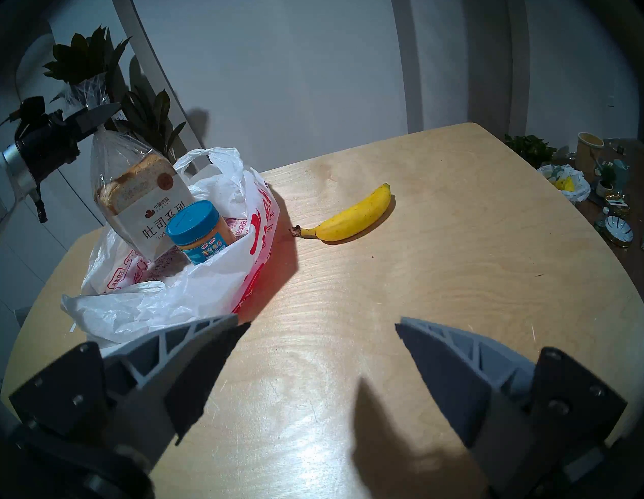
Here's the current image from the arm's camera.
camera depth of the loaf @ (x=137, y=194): 30.9 centimetres
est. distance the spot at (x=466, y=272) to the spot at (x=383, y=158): 29.8 centimetres
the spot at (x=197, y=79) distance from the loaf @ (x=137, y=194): 143.4 centimetres
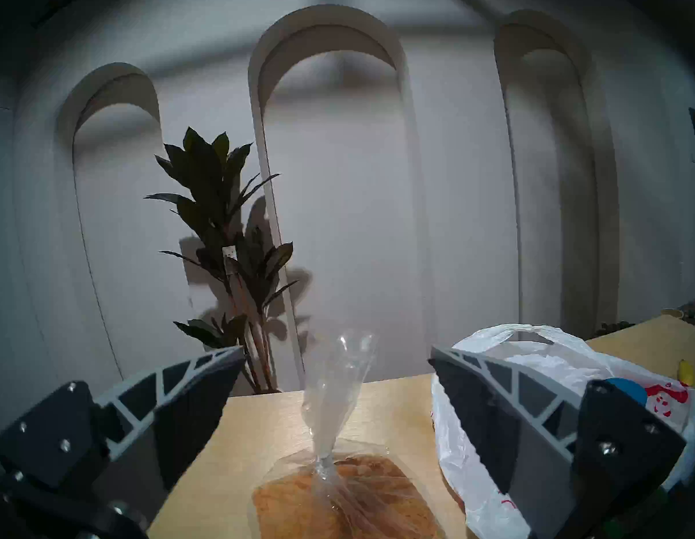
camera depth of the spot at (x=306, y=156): 152.5 centimetres
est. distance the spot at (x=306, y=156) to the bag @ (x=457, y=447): 152.4 centimetres
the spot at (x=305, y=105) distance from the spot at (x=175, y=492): 167.9 centimetres
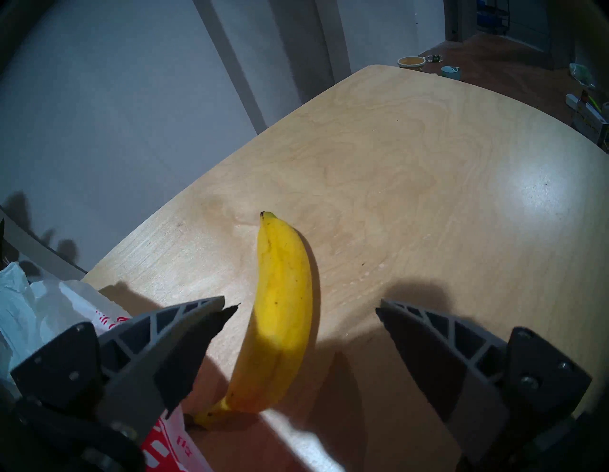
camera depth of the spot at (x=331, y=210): 19.5 centimetres
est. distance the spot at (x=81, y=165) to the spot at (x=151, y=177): 36.3 centimetres
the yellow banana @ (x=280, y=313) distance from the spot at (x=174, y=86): 117.6 centimetres
